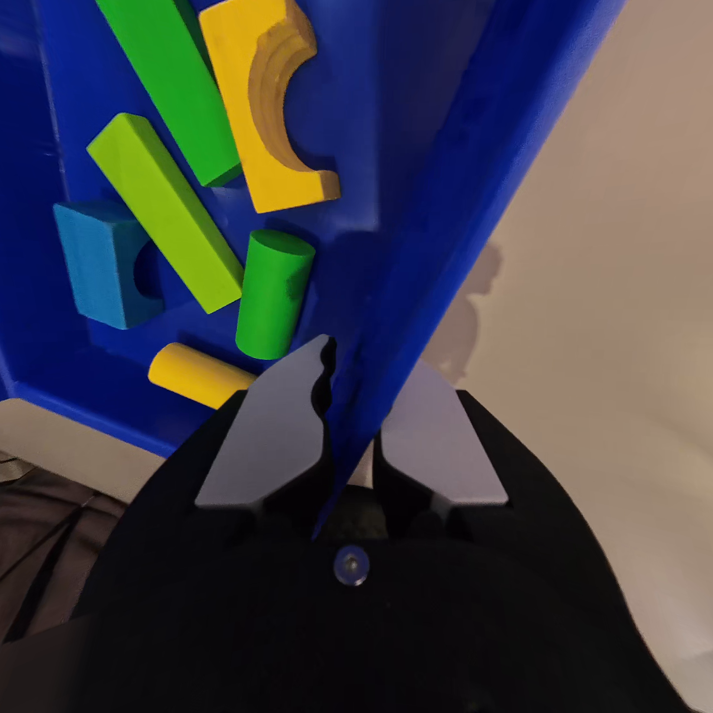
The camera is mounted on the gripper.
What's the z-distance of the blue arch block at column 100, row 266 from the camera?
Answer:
The z-distance from the camera to the blue arch block at column 100, row 266 is 159 mm.
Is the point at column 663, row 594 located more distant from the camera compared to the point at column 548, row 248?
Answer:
yep
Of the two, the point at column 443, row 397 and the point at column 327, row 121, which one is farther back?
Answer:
From the camera's viewpoint, the farther of the point at column 443, row 397 and the point at column 327, row 121 is the point at column 327, row 121.
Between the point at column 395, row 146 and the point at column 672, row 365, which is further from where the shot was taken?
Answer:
Given the point at column 672, row 365 and the point at column 395, row 146, the farther one from the lens is the point at column 672, row 365.
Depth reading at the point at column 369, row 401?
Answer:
The camera is separated from the point at column 369, row 401 by 88 mm.
